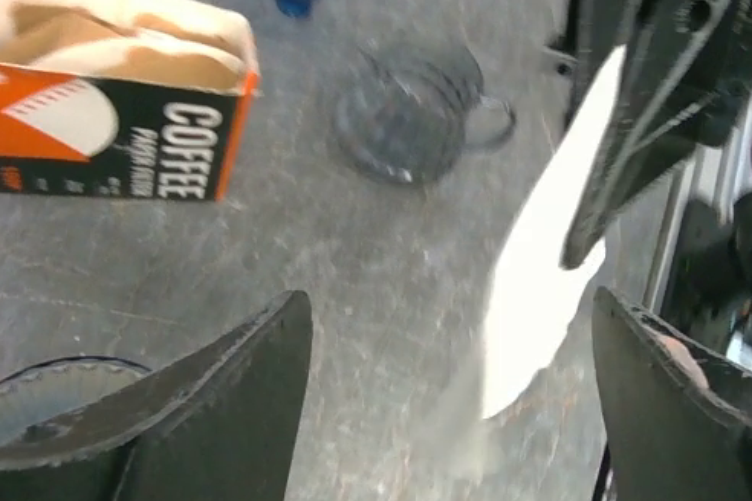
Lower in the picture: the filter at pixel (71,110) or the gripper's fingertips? the gripper's fingertips
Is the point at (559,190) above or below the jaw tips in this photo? above
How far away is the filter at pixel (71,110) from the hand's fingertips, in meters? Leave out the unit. 0.293
